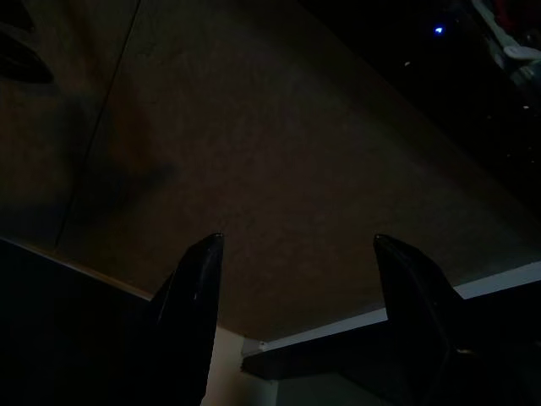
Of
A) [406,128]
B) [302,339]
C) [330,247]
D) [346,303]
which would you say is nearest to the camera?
[406,128]

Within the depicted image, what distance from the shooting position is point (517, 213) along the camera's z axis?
38.6 cm

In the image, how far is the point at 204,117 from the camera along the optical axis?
38.0cm

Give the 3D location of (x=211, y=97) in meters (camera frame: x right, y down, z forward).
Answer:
(-0.064, -0.104, 0.360)

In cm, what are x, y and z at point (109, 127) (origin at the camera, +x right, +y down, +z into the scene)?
(-19.6, -8.3, 40.9)

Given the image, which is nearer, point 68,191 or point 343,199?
point 343,199

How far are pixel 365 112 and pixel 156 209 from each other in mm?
340

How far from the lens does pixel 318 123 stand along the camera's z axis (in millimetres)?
357

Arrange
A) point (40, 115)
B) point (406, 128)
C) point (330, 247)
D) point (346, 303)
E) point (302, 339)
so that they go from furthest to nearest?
1. point (302, 339)
2. point (346, 303)
3. point (330, 247)
4. point (40, 115)
5. point (406, 128)

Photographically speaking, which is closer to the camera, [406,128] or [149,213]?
[406,128]

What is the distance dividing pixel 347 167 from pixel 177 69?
0.209 m

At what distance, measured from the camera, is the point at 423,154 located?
1.166 ft

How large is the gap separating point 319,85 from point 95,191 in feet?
1.229

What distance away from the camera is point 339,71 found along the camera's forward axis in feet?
1.027

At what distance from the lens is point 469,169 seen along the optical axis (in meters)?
0.358

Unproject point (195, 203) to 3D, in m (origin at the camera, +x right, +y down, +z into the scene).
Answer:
(-0.111, 0.010, 0.493)

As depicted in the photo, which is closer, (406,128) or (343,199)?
(406,128)

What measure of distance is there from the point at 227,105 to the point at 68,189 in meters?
0.316

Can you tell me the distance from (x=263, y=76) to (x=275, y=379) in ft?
2.634

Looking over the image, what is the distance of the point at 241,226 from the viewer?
1.675 feet

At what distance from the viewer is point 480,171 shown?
356 millimetres

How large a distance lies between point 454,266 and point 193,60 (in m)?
0.427

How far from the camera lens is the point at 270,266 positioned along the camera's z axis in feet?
1.880
